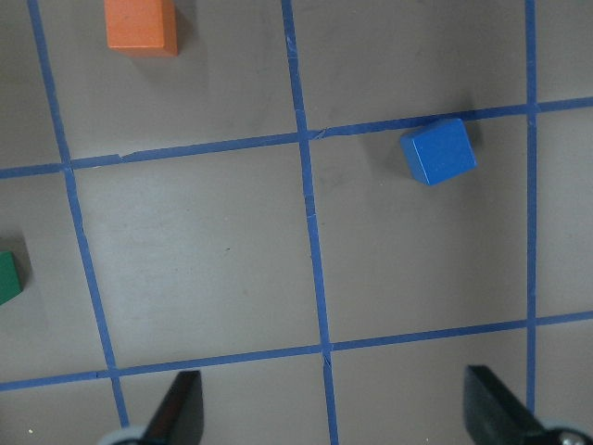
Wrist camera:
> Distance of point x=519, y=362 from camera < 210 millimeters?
No
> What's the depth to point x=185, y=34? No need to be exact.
419 millimeters
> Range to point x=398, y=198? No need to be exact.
458 millimeters
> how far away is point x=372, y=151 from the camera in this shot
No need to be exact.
447 millimeters
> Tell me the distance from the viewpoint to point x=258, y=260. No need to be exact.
469 millimeters
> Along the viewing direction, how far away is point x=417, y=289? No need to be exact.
480 millimeters
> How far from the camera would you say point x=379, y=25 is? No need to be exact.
422 millimeters
